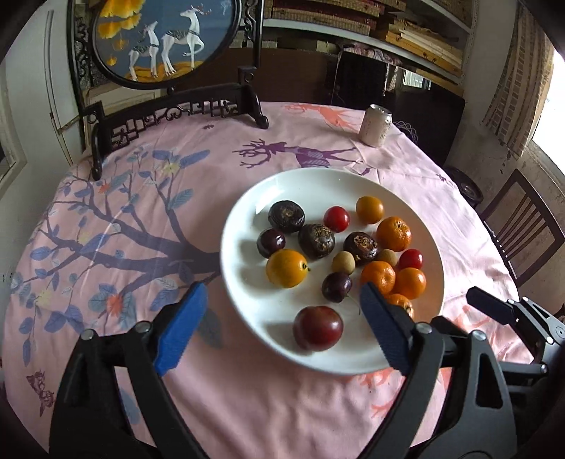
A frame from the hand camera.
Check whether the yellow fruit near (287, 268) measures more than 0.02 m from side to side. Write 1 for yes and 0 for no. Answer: 1
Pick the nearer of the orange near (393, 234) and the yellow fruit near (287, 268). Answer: The yellow fruit.
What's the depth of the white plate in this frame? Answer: Around 0.182 m.
